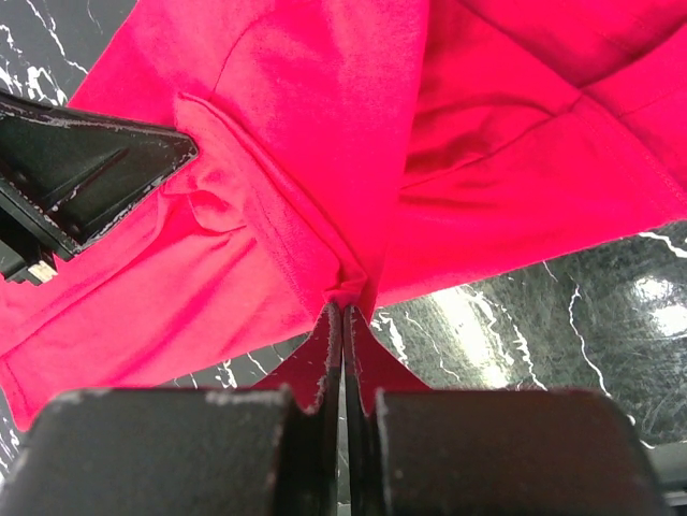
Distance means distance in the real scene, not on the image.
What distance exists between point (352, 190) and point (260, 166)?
1.89 inches

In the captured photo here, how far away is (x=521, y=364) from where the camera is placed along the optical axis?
215 millimetres

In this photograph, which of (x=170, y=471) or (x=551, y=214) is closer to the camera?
(x=170, y=471)

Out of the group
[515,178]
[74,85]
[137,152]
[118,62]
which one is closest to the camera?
[515,178]

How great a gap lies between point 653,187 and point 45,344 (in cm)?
50.6

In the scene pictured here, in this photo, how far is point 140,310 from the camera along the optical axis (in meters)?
0.33

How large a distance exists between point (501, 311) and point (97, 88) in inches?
11.25

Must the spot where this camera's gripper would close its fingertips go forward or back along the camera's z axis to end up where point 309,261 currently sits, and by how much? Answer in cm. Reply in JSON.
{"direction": "forward", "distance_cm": 3.9}

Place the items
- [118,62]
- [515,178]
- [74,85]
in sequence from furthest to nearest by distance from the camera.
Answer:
1. [74,85]
2. [118,62]
3. [515,178]

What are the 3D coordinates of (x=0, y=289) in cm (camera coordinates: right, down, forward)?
(-35.5, 2.8, 42.4)

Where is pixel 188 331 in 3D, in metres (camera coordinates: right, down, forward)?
(-0.118, 0.051, 0.310)

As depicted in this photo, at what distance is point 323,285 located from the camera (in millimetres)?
184

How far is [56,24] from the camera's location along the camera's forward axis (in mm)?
280

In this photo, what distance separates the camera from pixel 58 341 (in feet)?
1.33

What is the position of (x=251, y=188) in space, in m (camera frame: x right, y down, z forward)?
(-0.048, -0.037, 0.210)

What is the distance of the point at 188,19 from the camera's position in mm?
224

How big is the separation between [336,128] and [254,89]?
0.05 meters

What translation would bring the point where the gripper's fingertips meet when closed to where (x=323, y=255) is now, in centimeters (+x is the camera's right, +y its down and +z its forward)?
(-0.9, -2.3, 3.6)

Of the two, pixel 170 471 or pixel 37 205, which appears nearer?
pixel 170 471

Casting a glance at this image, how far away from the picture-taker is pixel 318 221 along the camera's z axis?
0.19 m

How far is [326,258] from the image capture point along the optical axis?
184 millimetres

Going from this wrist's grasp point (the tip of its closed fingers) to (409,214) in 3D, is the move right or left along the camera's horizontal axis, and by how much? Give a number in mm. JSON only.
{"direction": "right", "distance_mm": 32}

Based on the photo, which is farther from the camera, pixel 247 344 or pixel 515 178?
pixel 247 344

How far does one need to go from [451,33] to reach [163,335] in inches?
11.27

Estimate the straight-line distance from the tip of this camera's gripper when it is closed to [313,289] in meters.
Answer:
0.04

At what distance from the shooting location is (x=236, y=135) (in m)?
0.20

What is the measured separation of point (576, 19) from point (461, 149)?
6.3 cm
